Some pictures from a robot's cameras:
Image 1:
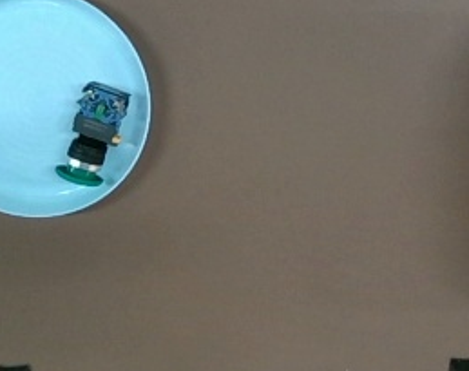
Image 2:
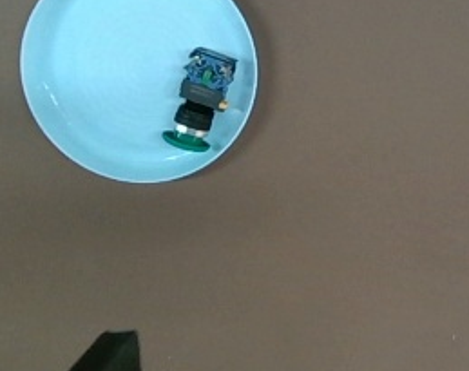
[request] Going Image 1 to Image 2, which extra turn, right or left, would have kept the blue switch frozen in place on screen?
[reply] Right.
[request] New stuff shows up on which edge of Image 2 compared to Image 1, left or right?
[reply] Left.
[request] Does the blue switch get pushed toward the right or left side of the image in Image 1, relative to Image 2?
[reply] Left.
